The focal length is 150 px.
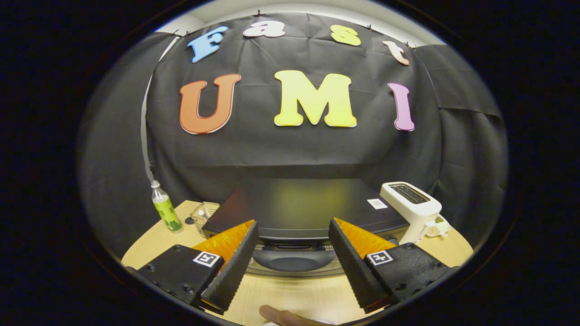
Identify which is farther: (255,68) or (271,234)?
(255,68)

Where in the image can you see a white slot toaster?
(413, 204)

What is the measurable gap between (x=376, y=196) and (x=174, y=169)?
776mm

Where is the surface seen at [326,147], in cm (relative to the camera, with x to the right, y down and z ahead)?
(12.7, -9.5, 56.6)

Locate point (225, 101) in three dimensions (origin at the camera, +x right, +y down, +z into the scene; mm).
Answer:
(-280, -317, 503)

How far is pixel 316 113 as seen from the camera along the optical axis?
0.549 meters

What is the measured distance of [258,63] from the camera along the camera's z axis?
491 millimetres

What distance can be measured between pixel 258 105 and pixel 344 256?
0.594 meters

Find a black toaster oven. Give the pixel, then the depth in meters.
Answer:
(303, 206), 0.250 meters

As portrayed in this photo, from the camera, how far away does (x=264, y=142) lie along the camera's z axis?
549 millimetres

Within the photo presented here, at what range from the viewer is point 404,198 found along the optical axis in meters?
0.293

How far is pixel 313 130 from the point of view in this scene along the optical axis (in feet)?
1.827

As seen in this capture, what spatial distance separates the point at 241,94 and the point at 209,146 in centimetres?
27.4

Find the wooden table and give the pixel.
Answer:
(290, 294)

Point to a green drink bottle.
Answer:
[166,209]

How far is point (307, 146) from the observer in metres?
0.562

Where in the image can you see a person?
(283, 317)

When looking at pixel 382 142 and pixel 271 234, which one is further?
pixel 382 142

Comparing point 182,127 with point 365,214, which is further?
point 182,127

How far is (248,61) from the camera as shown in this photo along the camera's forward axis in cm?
48.1

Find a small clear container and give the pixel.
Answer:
[204, 213]

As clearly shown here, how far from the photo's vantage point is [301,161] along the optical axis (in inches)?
22.24

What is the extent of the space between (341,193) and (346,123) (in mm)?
395
